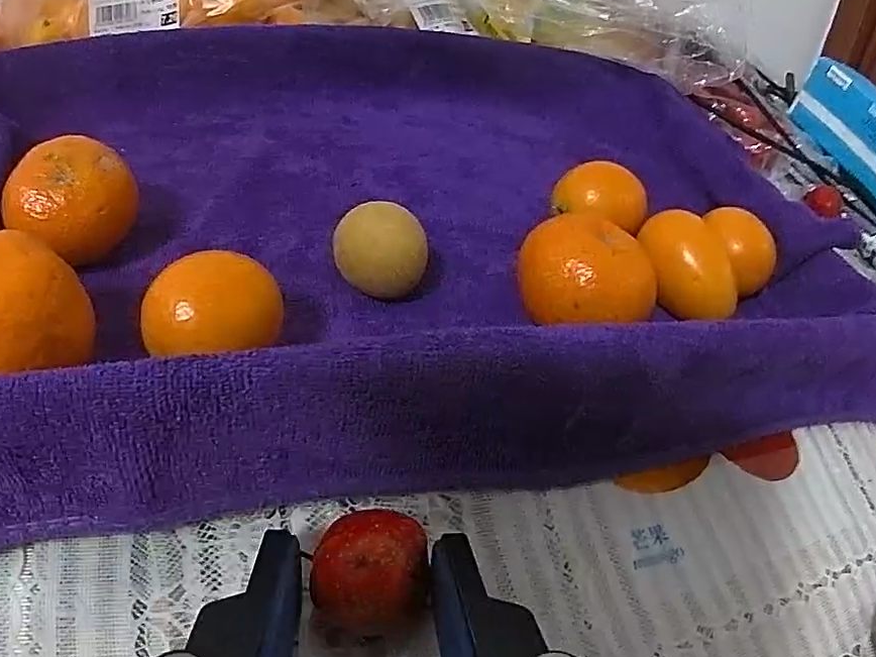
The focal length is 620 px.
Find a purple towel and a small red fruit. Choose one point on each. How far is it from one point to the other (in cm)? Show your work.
Purple towel: pixel (275, 420), depth ≈ 11.7 cm
Small red fruit: pixel (370, 569), depth ≈ 10.8 cm
Difference in the image plane ≈ 3.2 cm
Depth difference = 11.7 − 10.8 = 0.9 cm
Distance = √(difference in the image plane² + depth difference²) = √(3.2² + 0.9²) = 3.3 cm
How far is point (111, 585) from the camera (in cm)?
11.9
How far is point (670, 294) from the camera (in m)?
0.181
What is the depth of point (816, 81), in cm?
29.1
